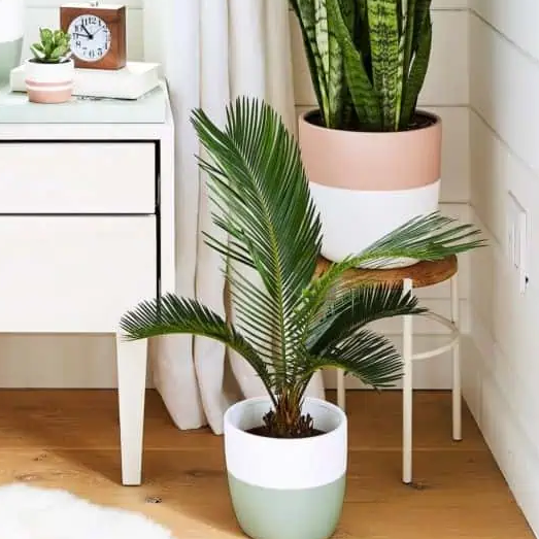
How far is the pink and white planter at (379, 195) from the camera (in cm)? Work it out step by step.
Edges: (335, 129), (335, 261)
Physical span ~ 23.3 cm
Span in the image = 261 - 129 = 132 px
Focal length ~ 1390 px
Distance from the camera = focal length * physical span / span in the image = 1390 * 23.3 / 132 = 245.4 cm
